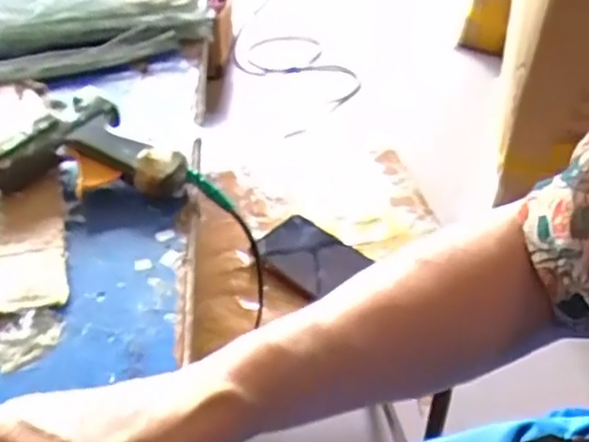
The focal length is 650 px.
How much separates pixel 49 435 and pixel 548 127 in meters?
1.224

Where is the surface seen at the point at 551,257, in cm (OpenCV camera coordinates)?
(11.8, 1.7, 30.2)

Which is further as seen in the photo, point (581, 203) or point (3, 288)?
point (3, 288)

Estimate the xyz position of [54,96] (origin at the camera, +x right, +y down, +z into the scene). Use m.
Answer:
(-0.204, -0.106, 0.550)

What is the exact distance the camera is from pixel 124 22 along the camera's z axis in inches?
24.03

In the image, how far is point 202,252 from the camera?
72.1 cm

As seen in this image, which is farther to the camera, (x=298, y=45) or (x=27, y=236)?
(x=298, y=45)

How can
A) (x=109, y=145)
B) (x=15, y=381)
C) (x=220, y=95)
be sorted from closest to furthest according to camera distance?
(x=15, y=381), (x=109, y=145), (x=220, y=95)

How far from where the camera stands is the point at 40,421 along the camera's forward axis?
0.789 feet

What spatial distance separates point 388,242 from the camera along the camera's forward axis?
0.720 m

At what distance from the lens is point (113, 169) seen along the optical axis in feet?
1.472

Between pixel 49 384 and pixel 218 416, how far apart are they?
140 millimetres

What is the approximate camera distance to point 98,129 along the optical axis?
18.22 inches

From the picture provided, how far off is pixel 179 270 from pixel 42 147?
13.3 centimetres

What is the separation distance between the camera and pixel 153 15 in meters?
0.610

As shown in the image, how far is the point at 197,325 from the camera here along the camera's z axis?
0.652 metres

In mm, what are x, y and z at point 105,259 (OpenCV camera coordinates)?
(-120, 25, 406)

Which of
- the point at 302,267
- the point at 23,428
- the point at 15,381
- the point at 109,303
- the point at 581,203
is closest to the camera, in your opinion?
the point at 23,428

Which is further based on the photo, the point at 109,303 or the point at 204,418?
the point at 109,303

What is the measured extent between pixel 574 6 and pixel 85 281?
91.6cm

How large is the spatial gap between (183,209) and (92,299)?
0.095 m

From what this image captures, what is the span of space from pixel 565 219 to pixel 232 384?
0.507 ft

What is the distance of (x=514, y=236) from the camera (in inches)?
12.41
